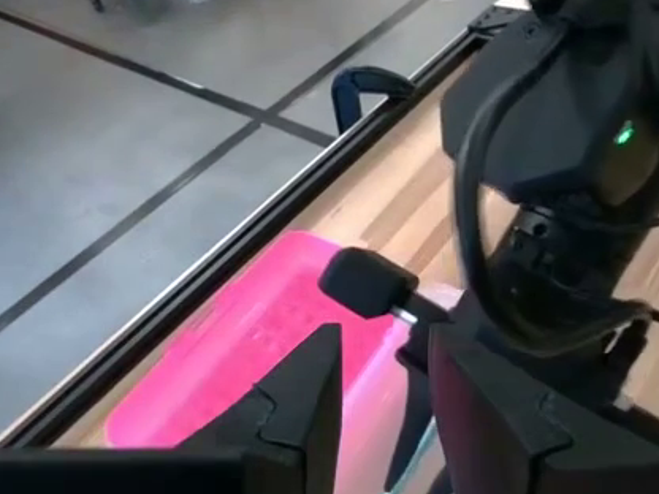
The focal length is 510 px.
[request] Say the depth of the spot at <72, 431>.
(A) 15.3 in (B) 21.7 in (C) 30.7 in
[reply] (A)
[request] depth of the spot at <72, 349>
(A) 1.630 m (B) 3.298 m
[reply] (A)
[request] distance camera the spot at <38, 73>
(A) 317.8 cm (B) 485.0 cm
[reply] (A)
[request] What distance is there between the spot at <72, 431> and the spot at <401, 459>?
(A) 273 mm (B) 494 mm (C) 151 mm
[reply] (A)
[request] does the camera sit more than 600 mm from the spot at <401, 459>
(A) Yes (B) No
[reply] (B)
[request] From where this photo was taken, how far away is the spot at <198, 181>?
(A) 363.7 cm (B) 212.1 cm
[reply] (B)
